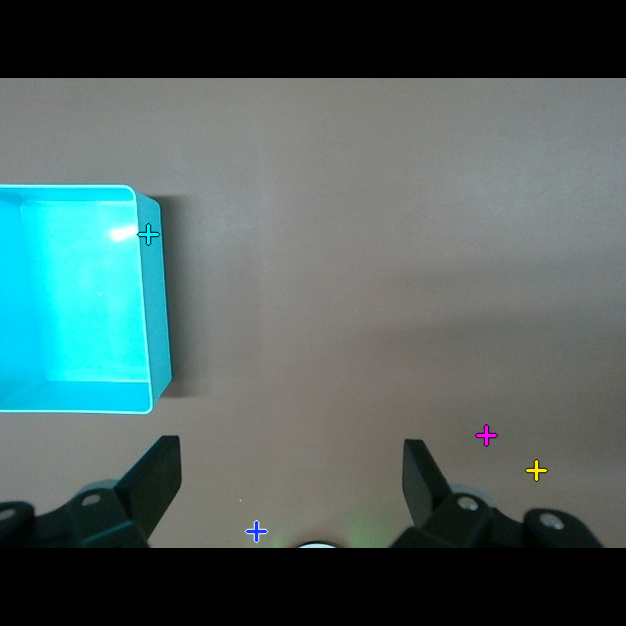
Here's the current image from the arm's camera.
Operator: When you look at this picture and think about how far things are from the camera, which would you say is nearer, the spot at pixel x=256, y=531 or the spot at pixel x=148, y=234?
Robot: The spot at pixel x=148, y=234.
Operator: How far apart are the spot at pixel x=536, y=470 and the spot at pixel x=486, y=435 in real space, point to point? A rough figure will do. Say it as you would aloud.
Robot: One hundred seventeen millimetres.
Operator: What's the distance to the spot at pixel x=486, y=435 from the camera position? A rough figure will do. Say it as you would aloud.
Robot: Six hundred sixty-one millimetres.
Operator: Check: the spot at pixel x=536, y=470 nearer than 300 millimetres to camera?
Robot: No.
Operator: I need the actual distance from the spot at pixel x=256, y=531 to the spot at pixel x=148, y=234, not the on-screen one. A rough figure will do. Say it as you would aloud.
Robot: Five hundred sixty millimetres.
